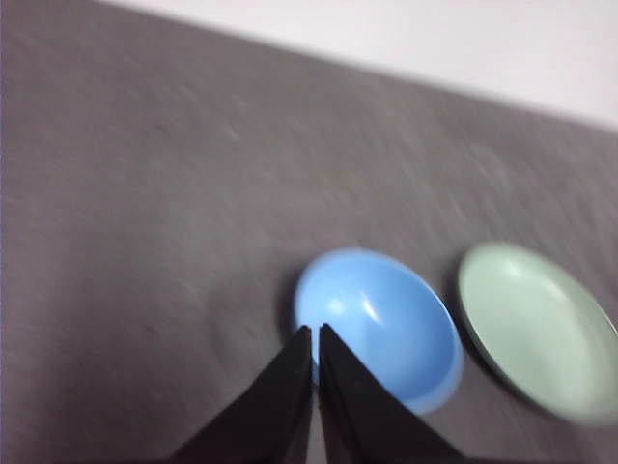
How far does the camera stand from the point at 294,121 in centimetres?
57.0

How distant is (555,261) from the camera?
0.574 m

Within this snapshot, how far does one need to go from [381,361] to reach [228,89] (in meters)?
0.389

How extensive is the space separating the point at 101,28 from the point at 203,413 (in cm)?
49.1

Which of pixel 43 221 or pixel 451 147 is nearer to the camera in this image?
pixel 43 221

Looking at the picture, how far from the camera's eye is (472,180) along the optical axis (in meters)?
0.632

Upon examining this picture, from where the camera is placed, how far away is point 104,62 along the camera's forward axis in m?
0.507

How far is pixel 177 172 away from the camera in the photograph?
1.432 feet

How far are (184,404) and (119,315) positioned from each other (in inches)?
3.23

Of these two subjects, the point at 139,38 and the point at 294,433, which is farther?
the point at 139,38

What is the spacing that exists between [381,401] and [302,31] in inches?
27.55

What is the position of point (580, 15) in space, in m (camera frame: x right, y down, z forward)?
(0.461, -0.378, 0.765)

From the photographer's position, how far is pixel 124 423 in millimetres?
279

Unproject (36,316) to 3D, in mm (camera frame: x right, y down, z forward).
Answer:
(-192, 58, 302)

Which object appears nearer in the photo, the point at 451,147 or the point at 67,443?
the point at 67,443

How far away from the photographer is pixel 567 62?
0.832 m

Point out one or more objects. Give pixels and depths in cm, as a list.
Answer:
- green plate (541, 330): 47.1 cm
- blue bowl (381, 328): 38.6 cm

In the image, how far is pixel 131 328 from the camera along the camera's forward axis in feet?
1.050
